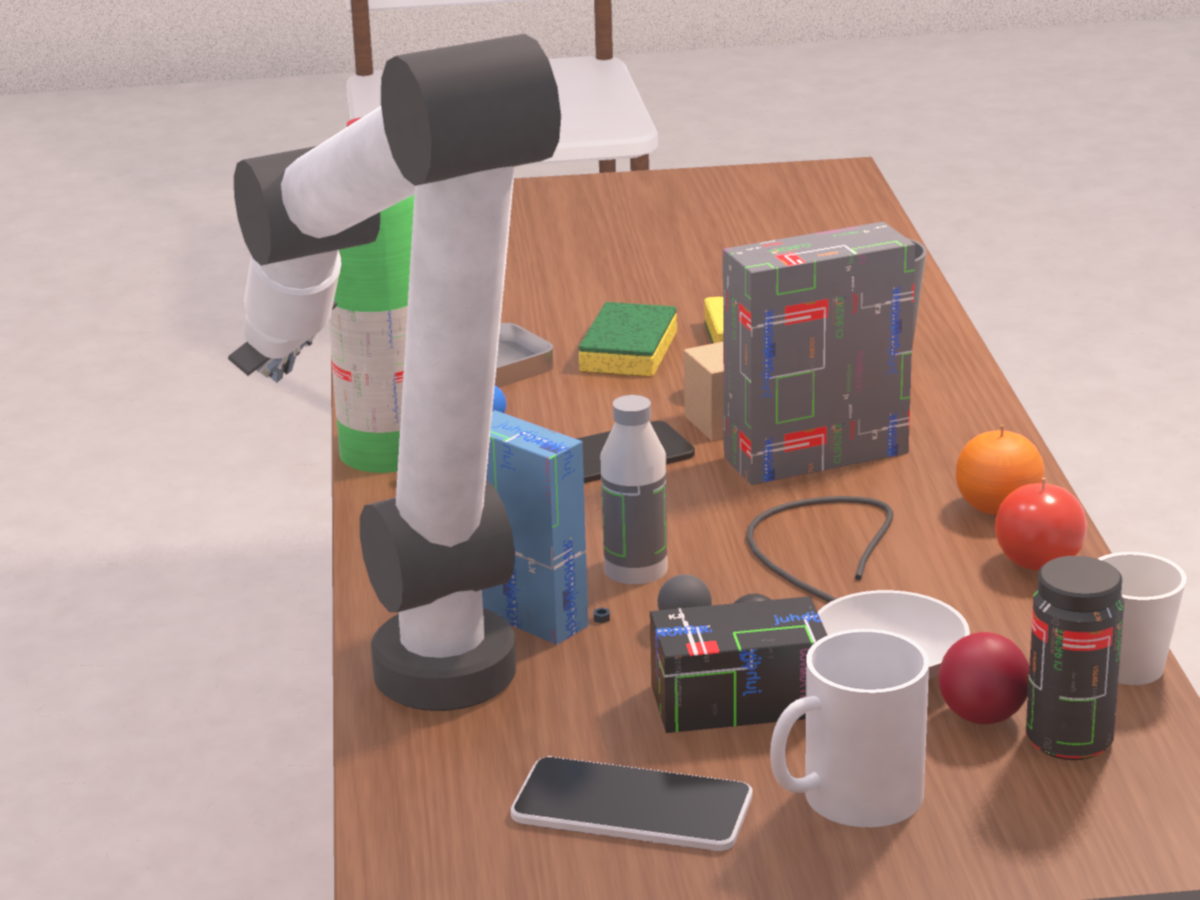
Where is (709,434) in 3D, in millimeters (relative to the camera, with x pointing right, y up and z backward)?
(99, 14, -2213)

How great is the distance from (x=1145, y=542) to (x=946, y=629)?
61.69 inches

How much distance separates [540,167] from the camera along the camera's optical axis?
4788 millimetres

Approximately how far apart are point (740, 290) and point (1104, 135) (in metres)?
2.97

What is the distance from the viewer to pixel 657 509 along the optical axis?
6.425 ft

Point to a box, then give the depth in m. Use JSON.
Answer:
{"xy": [817, 351], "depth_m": 2.099}

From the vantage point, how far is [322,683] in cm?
308.2

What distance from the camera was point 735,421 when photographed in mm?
2138

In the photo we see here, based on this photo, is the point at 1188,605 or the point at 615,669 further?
the point at 1188,605

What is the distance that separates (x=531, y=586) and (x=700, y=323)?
628 mm

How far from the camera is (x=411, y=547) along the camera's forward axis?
5.777 ft

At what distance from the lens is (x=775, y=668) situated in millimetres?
1768

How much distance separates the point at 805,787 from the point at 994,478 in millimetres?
458

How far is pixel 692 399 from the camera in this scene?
2234 mm

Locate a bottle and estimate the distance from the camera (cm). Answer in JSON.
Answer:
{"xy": [634, 496], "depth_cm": 194.5}

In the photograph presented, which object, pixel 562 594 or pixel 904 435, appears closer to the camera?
pixel 562 594

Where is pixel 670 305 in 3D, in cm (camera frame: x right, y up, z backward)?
(7.2, 14.8, -249.8)

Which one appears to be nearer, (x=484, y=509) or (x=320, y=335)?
(x=484, y=509)

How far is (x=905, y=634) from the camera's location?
1881mm
